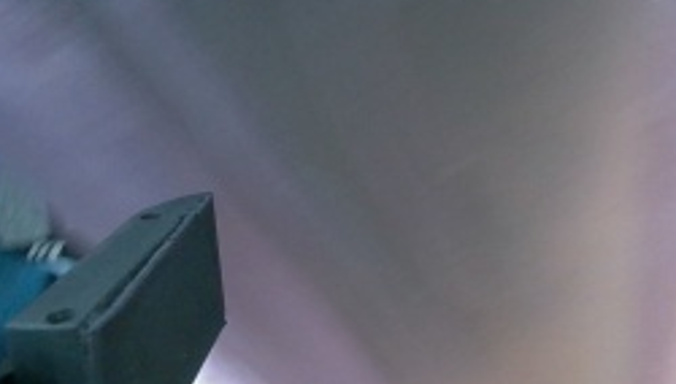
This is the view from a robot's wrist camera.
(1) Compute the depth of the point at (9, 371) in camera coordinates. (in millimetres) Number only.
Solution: 67
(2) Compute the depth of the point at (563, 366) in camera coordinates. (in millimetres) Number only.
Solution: 212
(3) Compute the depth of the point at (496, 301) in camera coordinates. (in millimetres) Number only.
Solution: 229
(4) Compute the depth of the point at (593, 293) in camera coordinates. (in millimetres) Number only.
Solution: 228
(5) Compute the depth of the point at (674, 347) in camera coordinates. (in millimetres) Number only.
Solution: 208
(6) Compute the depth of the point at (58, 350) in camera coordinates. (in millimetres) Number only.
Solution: 65
